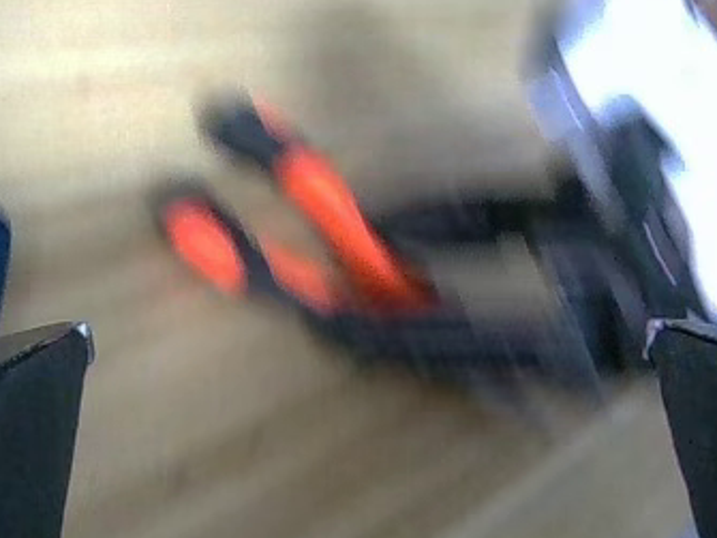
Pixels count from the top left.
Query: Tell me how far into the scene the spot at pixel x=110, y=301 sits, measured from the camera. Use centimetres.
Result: That's 23.1 cm.
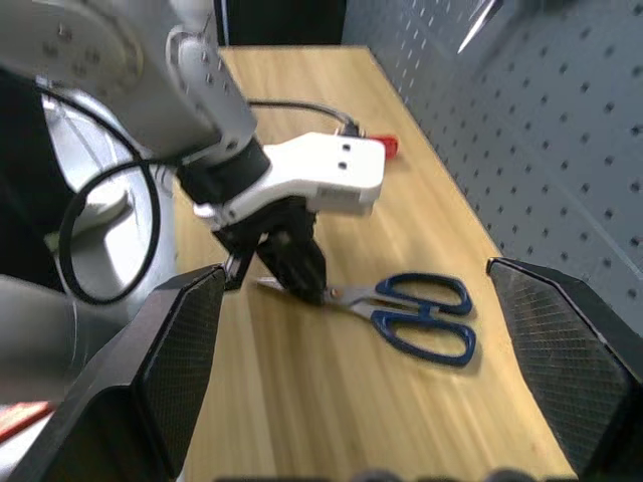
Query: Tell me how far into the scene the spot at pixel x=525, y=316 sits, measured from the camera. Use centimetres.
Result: That's 8.8 cm.
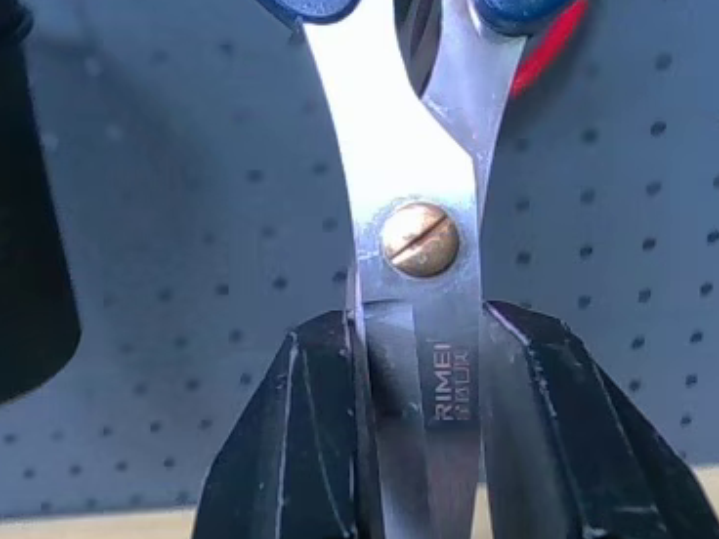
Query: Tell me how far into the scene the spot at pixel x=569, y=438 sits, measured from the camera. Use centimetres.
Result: That's 7.2 cm.
